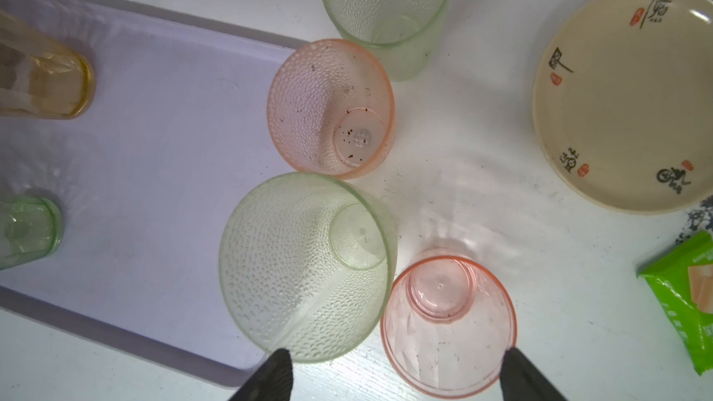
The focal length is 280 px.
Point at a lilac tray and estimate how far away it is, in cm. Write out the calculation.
Location: (150, 151)
Edges: (106, 344), (153, 16)
Apparent span = sqrt((153 - 106)**2 + (344 - 16)**2) = 331 px
Actual span ~ 27.6 cm
Depth = focal length * actual span / apparent span = 280 * 27.6 / 331 = 23.3 cm
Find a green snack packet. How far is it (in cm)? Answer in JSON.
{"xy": [707, 303], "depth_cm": 19.2}
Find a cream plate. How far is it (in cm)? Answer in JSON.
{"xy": [647, 95], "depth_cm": 20.8}
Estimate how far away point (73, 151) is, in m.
0.258
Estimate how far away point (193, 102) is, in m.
0.245
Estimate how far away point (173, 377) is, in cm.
25.5
